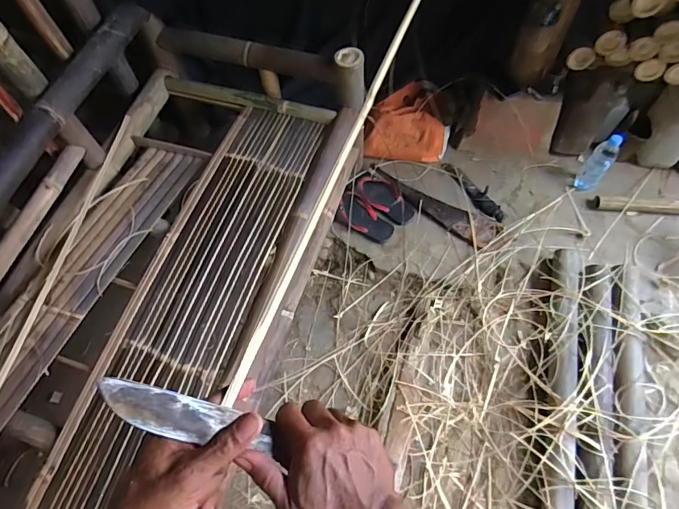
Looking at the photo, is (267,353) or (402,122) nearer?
(267,353)

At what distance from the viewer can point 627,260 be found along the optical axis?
1274 mm

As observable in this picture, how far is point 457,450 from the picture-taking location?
1.172 meters

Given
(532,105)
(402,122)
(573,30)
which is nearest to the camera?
(573,30)

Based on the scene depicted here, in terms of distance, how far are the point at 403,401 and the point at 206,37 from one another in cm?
108.9

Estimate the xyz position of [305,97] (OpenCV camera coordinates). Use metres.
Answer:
(-0.117, -0.540, 1.575)

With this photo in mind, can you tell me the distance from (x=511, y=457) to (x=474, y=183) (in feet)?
2.660

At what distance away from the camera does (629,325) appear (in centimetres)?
119.5

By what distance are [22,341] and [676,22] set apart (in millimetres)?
1651

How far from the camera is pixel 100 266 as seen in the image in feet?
3.588

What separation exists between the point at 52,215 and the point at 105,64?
40.0 cm

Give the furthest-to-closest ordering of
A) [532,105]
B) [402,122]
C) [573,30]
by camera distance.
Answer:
[402,122]
[532,105]
[573,30]

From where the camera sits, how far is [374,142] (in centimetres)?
148.3

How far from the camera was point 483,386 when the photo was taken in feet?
4.050

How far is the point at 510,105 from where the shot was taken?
1354mm

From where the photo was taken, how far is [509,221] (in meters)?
1.403

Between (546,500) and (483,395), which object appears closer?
(546,500)

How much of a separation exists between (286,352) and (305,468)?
965 mm

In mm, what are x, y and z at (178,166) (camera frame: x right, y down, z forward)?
(-439, -241, 1246)

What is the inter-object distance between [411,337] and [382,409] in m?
0.209

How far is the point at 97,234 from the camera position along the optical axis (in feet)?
3.732

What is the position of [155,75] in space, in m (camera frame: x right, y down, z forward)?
(-0.542, -0.529, 1.347)

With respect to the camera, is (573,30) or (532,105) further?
(532,105)
